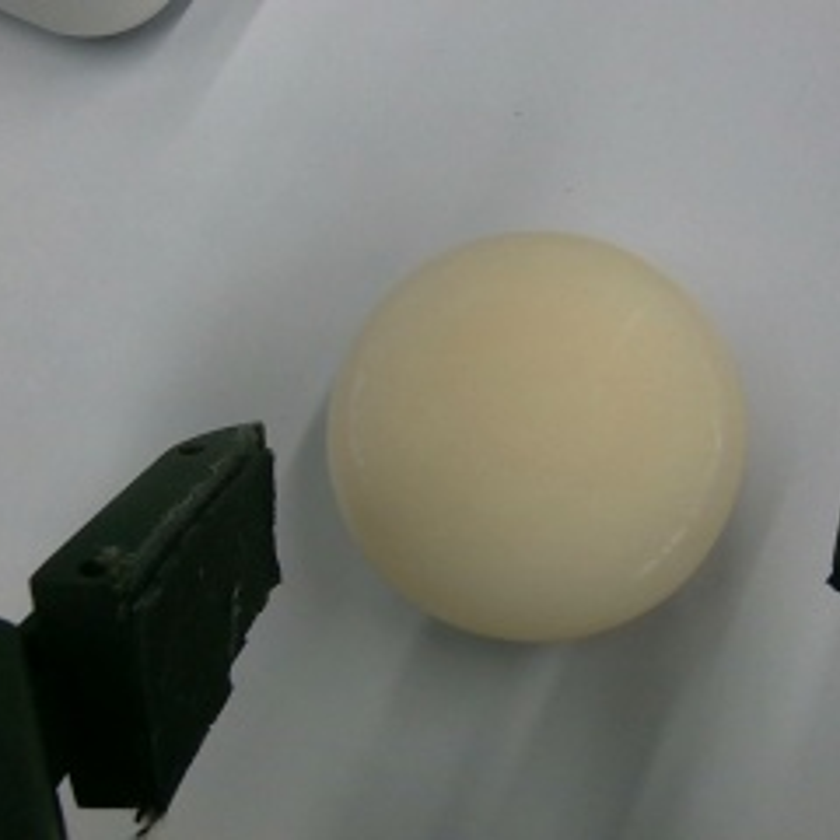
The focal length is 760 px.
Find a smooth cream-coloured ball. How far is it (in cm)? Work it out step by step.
Location: (537, 397)
Edges: (330, 437), (743, 437)
Size in pixels = 743 - 330 = 413 px
Actual size ≈ 6.3 cm
Distance from the camera = focal length × actual size / size in pixels = 760 × 6.3 / 413 = 11.6 cm
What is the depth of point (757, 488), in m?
0.144
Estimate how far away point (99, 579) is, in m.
0.064
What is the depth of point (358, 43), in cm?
17.1
